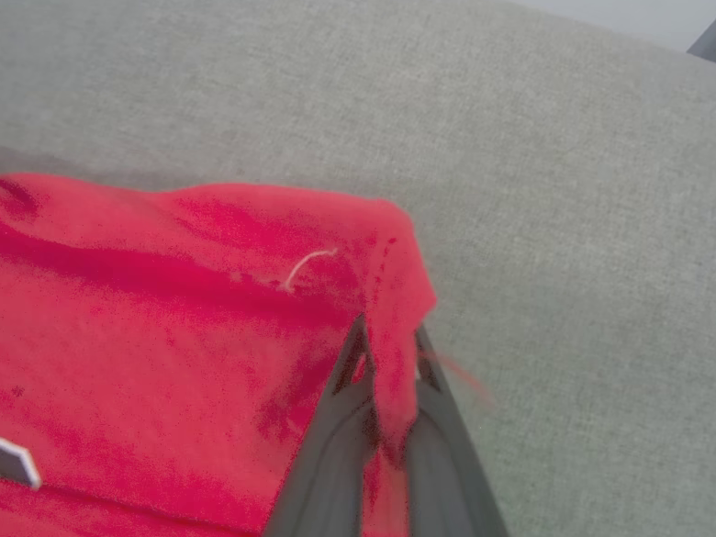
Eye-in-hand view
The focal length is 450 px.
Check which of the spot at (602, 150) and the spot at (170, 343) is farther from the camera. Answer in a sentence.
Comparing the spot at (170, 343) and the spot at (602, 150), the more distant object is the spot at (602, 150).
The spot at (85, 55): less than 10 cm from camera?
No
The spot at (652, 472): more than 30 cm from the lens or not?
No
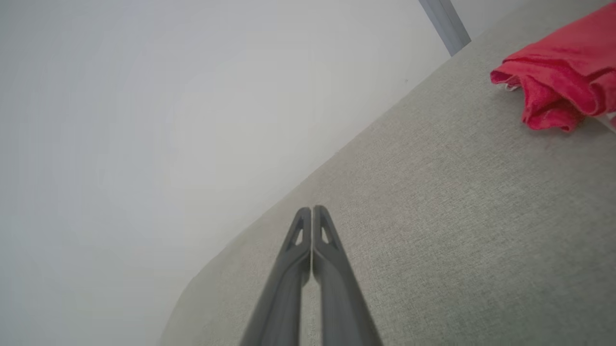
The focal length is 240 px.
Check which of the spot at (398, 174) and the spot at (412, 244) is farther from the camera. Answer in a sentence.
Comparing the spot at (412, 244) and the spot at (398, 174), the more distant object is the spot at (398, 174).
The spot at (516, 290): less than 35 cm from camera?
Yes
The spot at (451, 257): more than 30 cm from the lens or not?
No
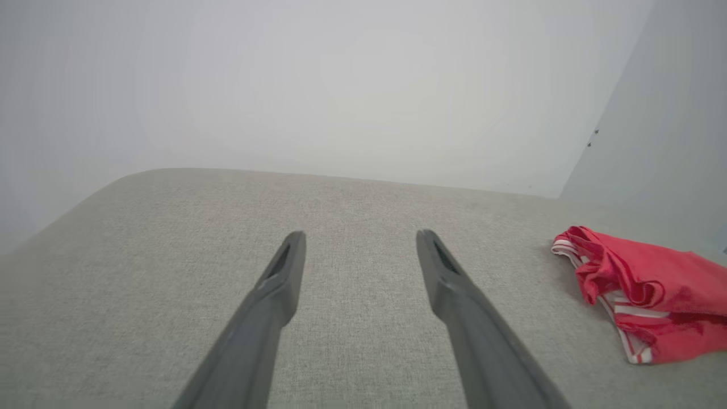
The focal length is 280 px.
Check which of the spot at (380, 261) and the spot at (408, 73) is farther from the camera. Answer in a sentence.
Comparing the spot at (408, 73) and the spot at (380, 261), the more distant object is the spot at (408, 73).
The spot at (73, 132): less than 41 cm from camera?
No
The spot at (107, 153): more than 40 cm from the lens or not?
Yes
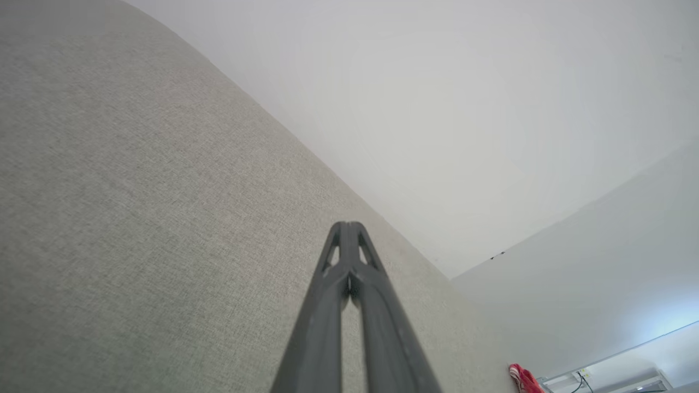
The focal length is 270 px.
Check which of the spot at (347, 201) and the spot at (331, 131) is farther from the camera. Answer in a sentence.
Comparing the spot at (331, 131) and the spot at (347, 201), the more distant object is the spot at (331, 131).
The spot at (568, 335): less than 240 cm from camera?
Yes
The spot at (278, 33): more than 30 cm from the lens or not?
Yes
